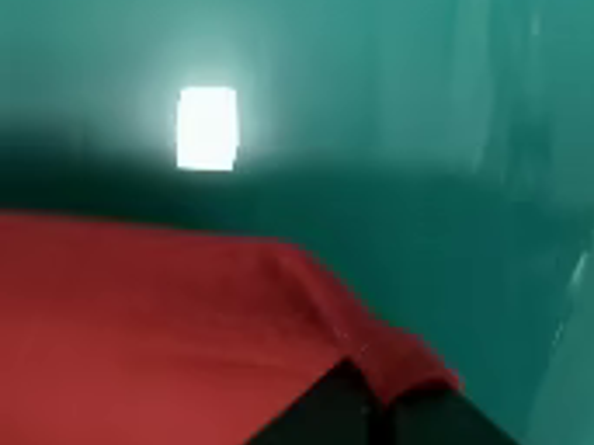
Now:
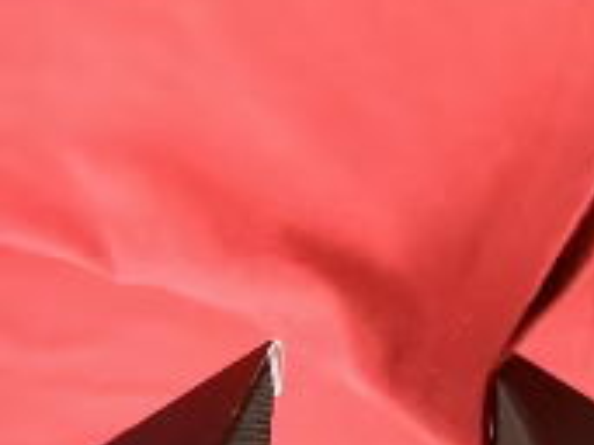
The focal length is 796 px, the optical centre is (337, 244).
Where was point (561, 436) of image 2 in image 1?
on the gripper
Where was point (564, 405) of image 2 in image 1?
on the gripper
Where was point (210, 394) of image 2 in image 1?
on the gripper
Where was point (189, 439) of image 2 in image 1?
on the gripper
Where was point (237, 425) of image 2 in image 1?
on the gripper
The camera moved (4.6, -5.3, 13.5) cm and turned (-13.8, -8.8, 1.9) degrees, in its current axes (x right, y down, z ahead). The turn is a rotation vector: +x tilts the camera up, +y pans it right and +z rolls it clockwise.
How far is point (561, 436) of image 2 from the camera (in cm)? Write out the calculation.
In image 1: it moves with the camera, so can't triangulate
Depth ≈ 12.8 cm
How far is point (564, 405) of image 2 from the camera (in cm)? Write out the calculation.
In image 1: it moves with the camera, so can't triangulate
Depth ≈ 13.5 cm
